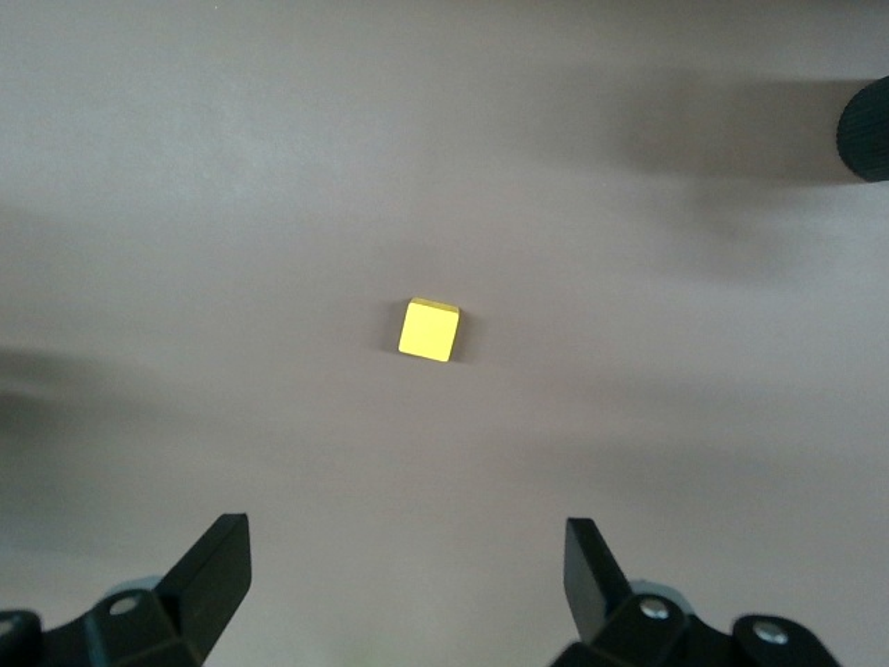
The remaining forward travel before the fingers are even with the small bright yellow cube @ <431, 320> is 36 cm.
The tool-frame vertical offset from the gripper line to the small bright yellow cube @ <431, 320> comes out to 3 cm up.
